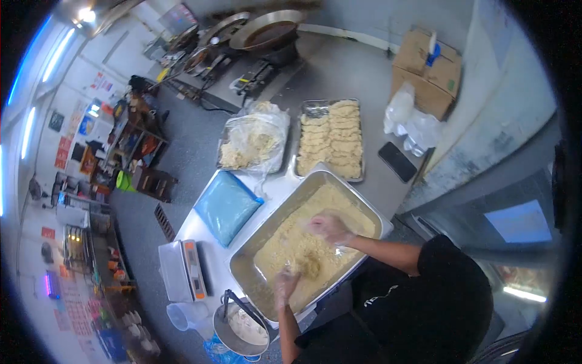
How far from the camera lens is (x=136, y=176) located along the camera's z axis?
185.7cm

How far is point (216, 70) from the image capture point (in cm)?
110.5

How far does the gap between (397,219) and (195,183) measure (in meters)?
2.023

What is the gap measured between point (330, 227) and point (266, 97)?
759 mm

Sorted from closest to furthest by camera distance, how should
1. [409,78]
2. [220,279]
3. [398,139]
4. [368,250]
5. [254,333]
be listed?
[368,250] → [409,78] → [254,333] → [398,139] → [220,279]

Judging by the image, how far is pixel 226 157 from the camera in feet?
2.747

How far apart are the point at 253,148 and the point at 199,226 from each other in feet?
1.510

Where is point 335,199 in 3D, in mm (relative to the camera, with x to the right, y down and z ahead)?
(197, 52, 672)

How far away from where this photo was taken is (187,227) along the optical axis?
0.866 m

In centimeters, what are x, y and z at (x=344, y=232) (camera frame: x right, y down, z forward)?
(15.9, 12.2, 45.4)

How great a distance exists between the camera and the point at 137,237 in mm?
1737

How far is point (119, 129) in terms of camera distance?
1390mm

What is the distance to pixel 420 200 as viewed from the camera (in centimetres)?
72.3

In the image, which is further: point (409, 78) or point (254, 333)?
point (254, 333)

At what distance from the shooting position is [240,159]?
2.674ft

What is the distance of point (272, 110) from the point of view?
86.1 cm

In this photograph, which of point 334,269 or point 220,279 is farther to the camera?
point 220,279

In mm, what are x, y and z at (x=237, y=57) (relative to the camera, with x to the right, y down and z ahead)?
(-325, -922, 1089)

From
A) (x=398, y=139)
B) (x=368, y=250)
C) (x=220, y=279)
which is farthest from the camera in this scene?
(x=220, y=279)

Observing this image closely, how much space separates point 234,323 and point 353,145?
0.851 metres

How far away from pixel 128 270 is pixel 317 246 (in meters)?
2.410

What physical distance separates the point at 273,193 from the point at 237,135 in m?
0.308
